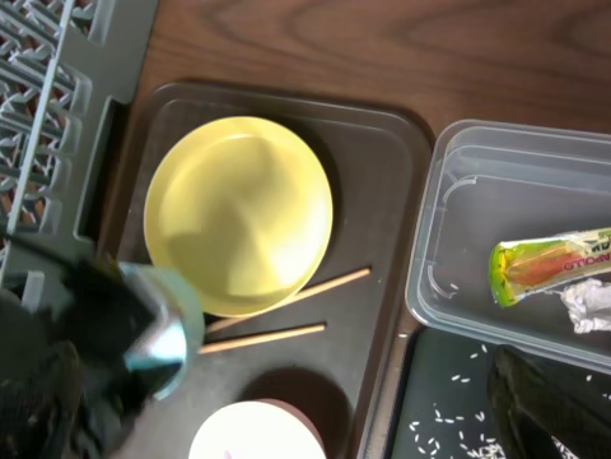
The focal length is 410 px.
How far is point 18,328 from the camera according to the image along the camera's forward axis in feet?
0.557

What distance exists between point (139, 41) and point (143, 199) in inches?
6.78

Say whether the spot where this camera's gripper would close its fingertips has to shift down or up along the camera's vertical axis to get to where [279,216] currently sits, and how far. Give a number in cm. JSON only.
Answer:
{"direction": "up", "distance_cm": 4.7}

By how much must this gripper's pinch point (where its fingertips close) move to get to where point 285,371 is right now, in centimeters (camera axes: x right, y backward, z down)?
(-1.2, -28.2, 9.5)

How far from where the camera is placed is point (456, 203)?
1.176 ft

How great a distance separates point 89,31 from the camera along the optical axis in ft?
1.238

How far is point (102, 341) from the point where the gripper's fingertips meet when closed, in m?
0.180

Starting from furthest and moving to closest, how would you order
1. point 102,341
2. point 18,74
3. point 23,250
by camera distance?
point 18,74
point 23,250
point 102,341

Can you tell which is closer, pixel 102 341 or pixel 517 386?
pixel 517 386

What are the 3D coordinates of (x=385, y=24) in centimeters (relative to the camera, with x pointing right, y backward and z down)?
(7.4, -39.0, -19.2)

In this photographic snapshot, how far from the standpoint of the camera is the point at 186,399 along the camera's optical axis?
393mm

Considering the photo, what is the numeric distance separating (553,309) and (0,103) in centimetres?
59.8

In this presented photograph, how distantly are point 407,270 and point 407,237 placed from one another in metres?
0.029

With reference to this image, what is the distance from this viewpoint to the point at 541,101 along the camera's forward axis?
1.168 ft

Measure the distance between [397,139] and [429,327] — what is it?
0.165 metres

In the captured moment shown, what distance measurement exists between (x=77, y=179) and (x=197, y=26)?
205mm

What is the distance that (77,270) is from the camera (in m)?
0.243

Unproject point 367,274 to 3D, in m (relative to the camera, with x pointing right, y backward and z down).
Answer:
(0.054, -0.370, 0.040)

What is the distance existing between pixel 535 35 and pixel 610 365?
10.60 inches

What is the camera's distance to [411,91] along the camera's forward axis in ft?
1.243

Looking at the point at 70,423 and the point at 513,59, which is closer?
the point at 70,423

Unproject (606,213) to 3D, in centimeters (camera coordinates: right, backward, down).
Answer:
(23.5, -33.6, -1.2)

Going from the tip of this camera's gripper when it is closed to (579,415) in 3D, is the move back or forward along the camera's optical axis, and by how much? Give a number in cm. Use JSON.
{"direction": "back", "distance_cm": 2.0}

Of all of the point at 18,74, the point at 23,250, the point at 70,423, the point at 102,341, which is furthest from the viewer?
the point at 18,74

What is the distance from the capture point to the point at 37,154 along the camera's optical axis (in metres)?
0.351

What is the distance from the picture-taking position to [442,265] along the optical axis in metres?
0.354

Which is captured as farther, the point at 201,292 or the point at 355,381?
the point at 201,292
